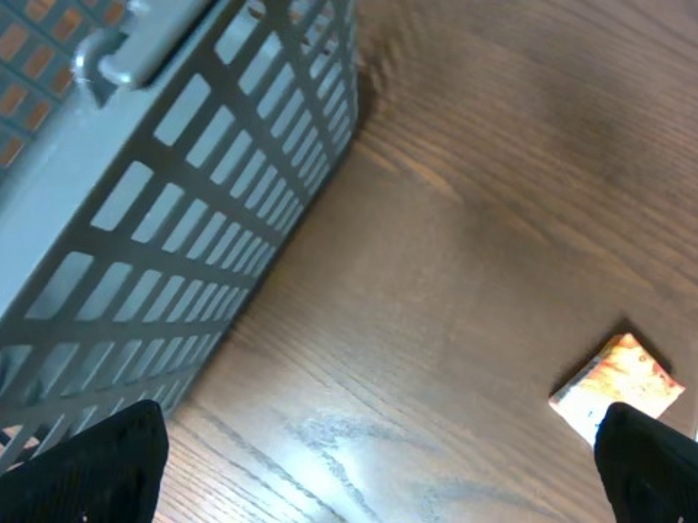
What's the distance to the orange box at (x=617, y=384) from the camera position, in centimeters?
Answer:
It's 31.4 cm away.
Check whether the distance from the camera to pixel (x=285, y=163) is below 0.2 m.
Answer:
No.
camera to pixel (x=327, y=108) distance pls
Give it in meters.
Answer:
0.291 m.
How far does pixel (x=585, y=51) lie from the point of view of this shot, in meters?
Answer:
0.390 m.
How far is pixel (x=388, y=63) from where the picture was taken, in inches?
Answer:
About 16.4 in from the camera.
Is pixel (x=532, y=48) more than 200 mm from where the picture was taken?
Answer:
Yes.
